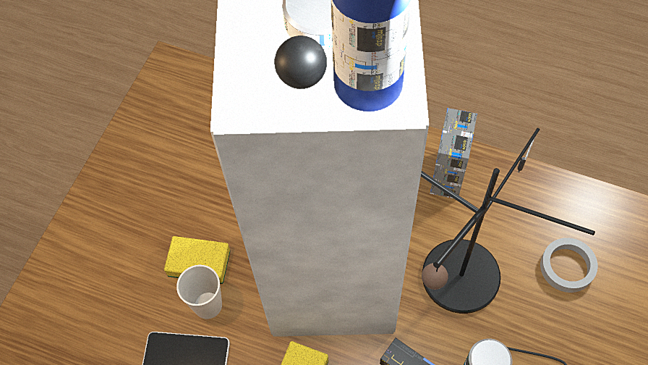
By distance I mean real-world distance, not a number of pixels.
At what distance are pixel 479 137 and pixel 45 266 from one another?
141.5cm

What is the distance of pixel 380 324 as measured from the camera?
4.815ft

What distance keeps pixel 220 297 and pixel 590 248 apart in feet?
2.333

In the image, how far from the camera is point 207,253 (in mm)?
1565

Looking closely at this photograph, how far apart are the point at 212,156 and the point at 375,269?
23.82 inches

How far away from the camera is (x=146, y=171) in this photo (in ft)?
5.554

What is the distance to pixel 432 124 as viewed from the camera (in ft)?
8.354

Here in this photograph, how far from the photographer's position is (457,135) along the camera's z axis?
1.513 metres

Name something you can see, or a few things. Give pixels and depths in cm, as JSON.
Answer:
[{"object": "cup", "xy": [200, 290], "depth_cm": 154.8}, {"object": "sponge", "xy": [196, 255], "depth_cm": 156.4}, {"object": "box", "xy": [453, 150], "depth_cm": 149.8}]

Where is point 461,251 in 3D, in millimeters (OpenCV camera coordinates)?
(268, 134, 1575)

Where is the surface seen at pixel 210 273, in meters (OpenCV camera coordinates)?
(-0.209, 0.166, 1.485)

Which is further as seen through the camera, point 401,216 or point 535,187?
point 535,187

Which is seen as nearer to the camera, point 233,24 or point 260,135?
point 260,135

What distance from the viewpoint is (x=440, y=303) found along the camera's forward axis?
152.9 cm

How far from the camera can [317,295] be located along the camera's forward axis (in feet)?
4.342

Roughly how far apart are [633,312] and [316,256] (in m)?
0.704

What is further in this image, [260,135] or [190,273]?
[190,273]

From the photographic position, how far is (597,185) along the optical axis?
5.402 feet
